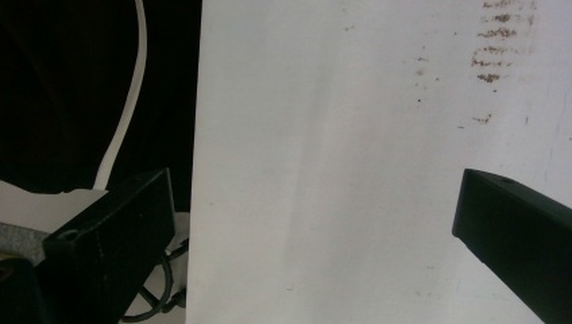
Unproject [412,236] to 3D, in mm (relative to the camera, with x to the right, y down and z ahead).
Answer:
(112, 67, 259)

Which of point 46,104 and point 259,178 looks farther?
point 46,104

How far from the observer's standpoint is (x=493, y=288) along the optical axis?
26.0cm

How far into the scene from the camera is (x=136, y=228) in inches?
2.89

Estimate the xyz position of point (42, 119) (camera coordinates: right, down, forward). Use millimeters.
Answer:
(-263, -45, 314)

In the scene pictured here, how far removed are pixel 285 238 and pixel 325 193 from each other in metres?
0.056

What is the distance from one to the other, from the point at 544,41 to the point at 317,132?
18.9cm

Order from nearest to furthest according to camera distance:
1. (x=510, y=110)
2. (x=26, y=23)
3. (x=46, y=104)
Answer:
(x=510, y=110) < (x=26, y=23) < (x=46, y=104)

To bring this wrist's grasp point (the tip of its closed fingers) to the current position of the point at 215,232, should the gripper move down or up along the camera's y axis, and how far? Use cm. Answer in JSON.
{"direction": "down", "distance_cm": 6.0}

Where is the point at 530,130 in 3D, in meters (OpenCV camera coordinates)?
(0.200, -0.026, 0.238)

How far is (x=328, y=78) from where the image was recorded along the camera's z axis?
0.798ft

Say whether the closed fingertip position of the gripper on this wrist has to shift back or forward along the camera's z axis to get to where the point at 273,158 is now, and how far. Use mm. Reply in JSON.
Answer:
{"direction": "forward", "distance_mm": 145}

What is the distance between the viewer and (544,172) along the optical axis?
0.793 ft

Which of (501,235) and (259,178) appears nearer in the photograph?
(501,235)

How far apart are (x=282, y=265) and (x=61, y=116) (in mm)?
283

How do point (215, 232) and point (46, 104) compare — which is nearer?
point (215, 232)

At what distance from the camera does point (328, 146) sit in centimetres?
25.2

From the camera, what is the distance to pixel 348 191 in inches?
10.11

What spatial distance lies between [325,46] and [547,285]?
0.701 ft

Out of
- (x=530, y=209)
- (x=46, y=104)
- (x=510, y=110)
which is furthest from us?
(x=46, y=104)

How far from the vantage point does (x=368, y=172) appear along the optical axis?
25.3 centimetres

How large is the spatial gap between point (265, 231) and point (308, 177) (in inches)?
2.52

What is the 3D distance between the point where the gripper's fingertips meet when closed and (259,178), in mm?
152

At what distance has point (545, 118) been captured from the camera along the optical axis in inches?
9.26

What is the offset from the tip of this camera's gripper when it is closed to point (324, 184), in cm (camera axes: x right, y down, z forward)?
(2.5, 1.3, 14.5)

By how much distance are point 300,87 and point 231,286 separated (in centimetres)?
19.6

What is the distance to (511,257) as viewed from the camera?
7.5cm
